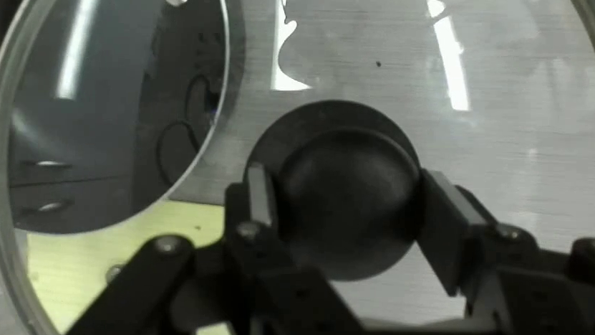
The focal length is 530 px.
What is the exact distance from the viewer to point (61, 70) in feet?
0.640

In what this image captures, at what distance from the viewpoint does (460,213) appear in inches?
5.57

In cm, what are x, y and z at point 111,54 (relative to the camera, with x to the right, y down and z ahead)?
(-7.3, -4.4, 19.8)

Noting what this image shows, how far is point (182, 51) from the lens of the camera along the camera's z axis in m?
0.202

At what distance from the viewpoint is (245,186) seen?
0.156 m

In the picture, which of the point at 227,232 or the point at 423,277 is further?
the point at 423,277

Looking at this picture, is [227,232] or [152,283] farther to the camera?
[227,232]

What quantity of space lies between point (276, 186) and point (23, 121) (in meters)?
0.108

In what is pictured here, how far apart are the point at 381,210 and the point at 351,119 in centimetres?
3.1

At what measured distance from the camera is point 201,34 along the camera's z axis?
202 mm

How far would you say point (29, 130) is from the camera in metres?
0.197

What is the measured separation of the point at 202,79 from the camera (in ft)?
0.675

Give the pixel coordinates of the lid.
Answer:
(359, 49)

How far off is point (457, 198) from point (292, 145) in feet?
0.166

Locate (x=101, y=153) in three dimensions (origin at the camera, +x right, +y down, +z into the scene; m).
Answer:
(-0.079, -0.005, 0.205)

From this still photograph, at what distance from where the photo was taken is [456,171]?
408mm

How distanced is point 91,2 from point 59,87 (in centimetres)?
3.5
